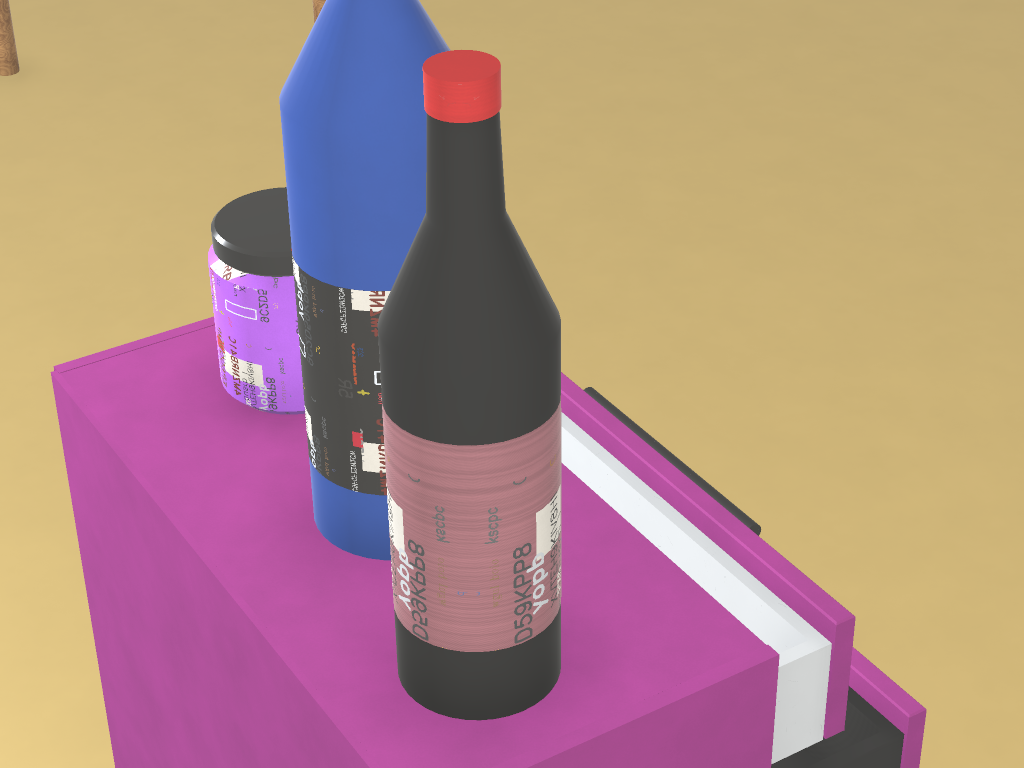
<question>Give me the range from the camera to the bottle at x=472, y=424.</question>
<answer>0.827 m</answer>
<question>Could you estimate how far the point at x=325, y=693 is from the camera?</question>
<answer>0.931 m</answer>
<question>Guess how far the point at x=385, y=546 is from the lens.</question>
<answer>1.008 m</answer>
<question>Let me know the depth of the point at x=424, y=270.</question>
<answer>0.813 m</answer>
